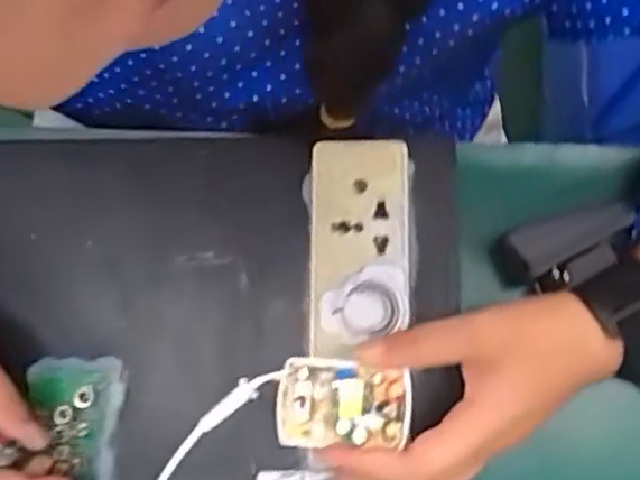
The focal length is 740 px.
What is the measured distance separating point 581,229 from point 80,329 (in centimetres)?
27.9

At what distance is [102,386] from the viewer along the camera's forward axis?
414 mm

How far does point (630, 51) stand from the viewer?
0.837 m

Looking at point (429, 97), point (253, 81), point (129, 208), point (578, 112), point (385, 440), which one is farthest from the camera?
point (578, 112)

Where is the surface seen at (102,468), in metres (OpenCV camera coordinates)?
(-0.117, 0.123, 0.404)

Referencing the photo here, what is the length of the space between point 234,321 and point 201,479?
8.6 centimetres

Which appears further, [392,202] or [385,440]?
[392,202]

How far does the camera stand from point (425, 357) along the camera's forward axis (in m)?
0.343

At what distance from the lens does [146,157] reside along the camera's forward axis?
0.448m

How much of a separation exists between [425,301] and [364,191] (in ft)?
0.232

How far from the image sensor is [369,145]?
0.397 metres

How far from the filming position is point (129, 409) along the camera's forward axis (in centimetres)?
41.2

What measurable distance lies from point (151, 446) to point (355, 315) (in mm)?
136

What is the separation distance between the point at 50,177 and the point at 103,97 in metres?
0.090

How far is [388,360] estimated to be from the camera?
1.125 ft

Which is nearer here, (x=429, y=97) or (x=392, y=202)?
(x=392, y=202)

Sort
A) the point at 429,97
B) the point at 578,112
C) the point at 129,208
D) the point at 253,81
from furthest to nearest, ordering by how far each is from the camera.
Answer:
1. the point at 578,112
2. the point at 429,97
3. the point at 129,208
4. the point at 253,81

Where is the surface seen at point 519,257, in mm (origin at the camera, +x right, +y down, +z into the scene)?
(101, 9, 369)

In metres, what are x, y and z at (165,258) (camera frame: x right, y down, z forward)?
(-0.089, 0.011, 0.429)

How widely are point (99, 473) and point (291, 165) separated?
19.9 cm

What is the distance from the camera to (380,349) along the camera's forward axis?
13.55 inches

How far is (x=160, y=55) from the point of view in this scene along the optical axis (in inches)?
13.76

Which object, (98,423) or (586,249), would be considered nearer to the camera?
(586,249)
